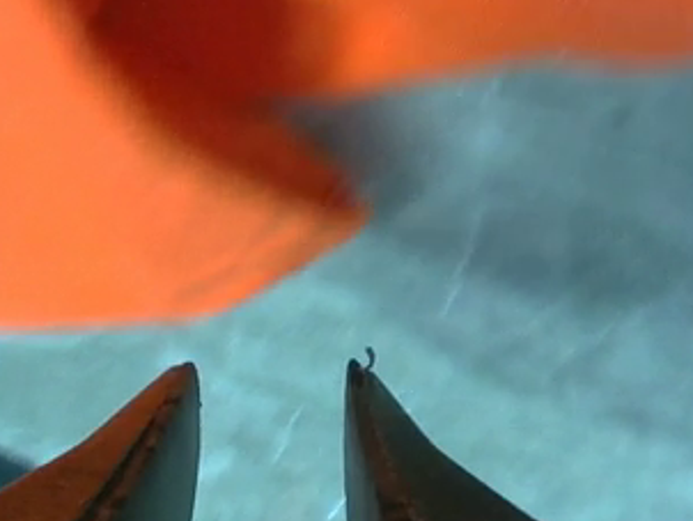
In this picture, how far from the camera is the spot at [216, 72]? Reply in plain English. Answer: From the viewpoint of this photo, the spot at [216, 72] is 0.139 meters away.
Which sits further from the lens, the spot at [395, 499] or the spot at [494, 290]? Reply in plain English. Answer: Of the pair the spot at [494, 290] and the spot at [395, 499], the one farther out is the spot at [494, 290].
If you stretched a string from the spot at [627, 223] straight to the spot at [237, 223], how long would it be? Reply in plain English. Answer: A straight line from the spot at [627, 223] to the spot at [237, 223] would be 0.062 meters long.
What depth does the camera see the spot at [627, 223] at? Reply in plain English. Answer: The z-distance from the camera to the spot at [627, 223] is 0.142 meters.
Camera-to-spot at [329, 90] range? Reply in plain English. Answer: In this image, the depth of the spot at [329, 90] is roughly 0.134 meters.
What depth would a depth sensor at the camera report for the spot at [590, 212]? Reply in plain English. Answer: The spot at [590, 212] appears at a camera distance of 0.143 meters.
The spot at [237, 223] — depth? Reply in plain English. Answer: The range from the camera to the spot at [237, 223] is 0.151 meters.
